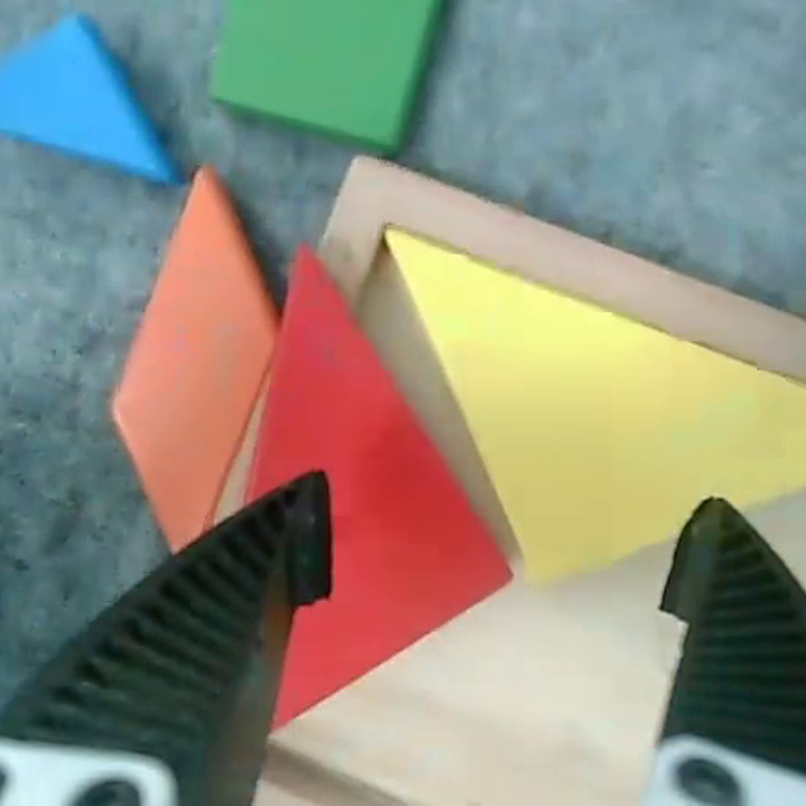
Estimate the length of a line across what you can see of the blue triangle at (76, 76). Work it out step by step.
Physical span ≈ 2.4 cm
Opposite edges: (54, 148), (93, 23)
Span in the image = √((93 - 54)² + (148 - 23)²) = 131 px
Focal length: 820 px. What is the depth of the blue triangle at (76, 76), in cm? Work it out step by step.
Depth = focal length × physical span / span in the image = 820 × 2.4 / 131 = 15.0 cm
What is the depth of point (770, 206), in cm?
14.9
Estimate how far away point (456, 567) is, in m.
0.15
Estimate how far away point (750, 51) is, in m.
0.15
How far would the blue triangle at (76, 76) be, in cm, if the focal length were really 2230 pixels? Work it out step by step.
Depth = focal length × physical span / span in the image = 2230 × 2.4 / 131 = 40.9 cm
